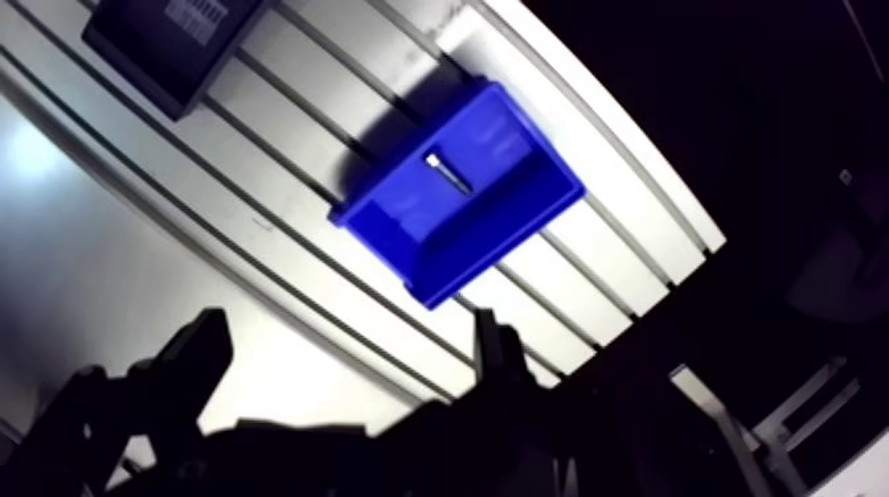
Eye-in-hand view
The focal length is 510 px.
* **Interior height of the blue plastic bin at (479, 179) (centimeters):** 7.3 centimetres
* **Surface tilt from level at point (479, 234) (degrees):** 85°
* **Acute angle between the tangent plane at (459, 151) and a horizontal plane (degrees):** 2°
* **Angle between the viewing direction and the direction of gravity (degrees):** 26°
